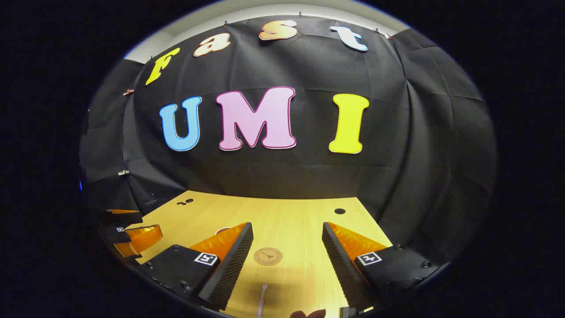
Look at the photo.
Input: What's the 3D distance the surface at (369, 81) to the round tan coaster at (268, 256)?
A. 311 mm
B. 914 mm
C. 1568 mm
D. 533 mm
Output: B
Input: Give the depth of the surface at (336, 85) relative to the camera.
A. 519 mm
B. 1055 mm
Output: A
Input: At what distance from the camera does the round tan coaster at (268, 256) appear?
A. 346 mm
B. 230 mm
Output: A
